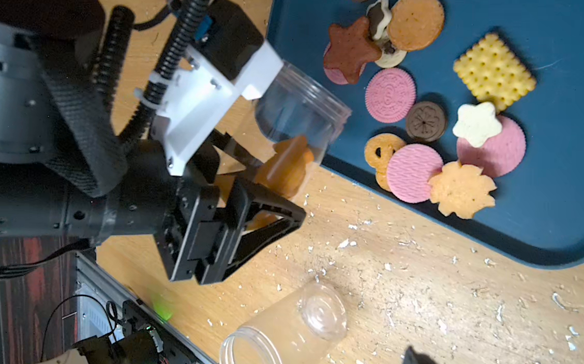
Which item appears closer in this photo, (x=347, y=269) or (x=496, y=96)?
(x=496, y=96)

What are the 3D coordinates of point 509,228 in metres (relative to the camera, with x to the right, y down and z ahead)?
(0.157, 0.032, 0.268)

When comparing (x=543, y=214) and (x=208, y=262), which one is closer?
(x=208, y=262)

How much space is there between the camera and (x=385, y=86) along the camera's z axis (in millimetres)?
302

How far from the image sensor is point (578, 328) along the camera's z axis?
255 millimetres

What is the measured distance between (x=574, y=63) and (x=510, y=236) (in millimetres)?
114

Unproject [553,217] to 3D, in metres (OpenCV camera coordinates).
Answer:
(0.176, 0.022, 0.253)

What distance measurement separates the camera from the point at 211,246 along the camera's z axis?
20.1 cm

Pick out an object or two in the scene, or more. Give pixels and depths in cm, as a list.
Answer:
- jar [300,111]: 22.7 cm

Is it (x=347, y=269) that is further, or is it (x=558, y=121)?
(x=347, y=269)

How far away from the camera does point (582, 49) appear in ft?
0.766

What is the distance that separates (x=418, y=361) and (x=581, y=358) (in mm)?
242

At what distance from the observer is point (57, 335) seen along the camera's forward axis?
0.745 m

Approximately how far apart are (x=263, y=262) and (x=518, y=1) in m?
0.325

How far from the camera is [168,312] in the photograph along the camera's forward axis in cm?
55.2

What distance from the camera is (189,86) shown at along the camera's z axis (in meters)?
0.185

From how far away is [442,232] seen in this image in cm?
29.7

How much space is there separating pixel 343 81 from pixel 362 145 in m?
0.058
